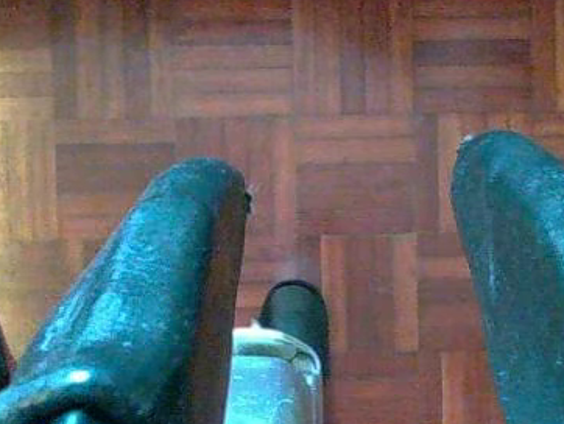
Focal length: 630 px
**Question:** what is distance of point x=379, y=92 to the camera
A rough figure will do.
**Answer:** Approx. 667 mm.

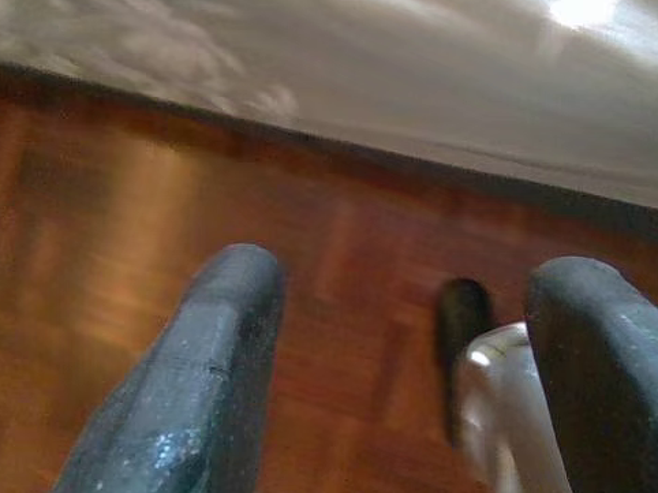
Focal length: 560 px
**Question:** what is distance of point x=473, y=118 to the camera
A rough figure will do.
**Answer:** Approx. 314 mm.

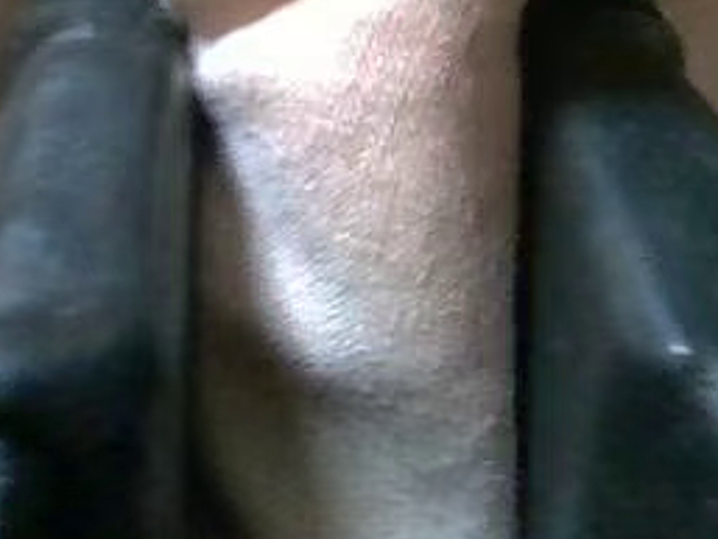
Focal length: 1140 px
**Question:** what is distance of point x=442, y=347 to the camera
A rough figure will do.
**Answer:** Approx. 64 mm.

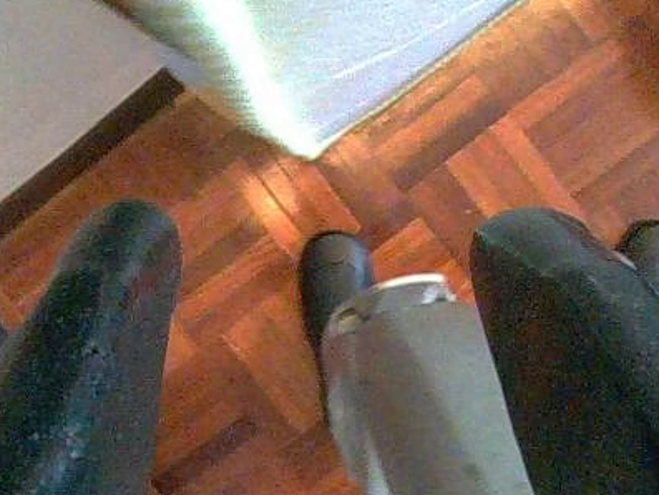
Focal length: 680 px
**Question:** what is distance of point x=551, y=271 to the camera
A rough figure will do.
**Answer:** Approx. 82 mm.

